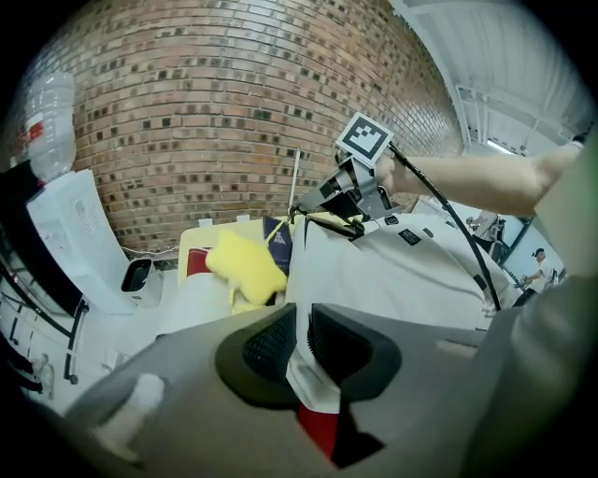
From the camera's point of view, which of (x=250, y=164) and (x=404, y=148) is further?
(x=404, y=148)

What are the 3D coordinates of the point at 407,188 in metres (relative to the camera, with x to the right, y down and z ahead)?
(0.180, -0.080, 0.200)

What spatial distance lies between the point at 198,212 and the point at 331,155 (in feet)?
3.148

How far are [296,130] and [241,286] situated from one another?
34.72 inches

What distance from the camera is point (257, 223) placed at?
347 millimetres

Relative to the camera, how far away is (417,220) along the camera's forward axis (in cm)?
31.4

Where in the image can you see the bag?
[392,281]

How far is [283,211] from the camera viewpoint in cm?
104.0

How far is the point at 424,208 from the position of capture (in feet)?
6.288

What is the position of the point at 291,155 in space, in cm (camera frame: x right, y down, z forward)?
(-6.4, -49.2, 80.1)

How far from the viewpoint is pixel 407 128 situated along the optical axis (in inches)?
39.23

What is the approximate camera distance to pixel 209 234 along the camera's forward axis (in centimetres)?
27.3

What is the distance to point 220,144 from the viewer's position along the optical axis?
1.951ft

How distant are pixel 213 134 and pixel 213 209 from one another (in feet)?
1.423

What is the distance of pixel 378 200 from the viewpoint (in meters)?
0.210

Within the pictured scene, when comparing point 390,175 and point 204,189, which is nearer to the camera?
point 390,175

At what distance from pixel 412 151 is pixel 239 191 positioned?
183.3 cm

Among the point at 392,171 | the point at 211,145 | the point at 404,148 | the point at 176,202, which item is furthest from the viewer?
the point at 404,148
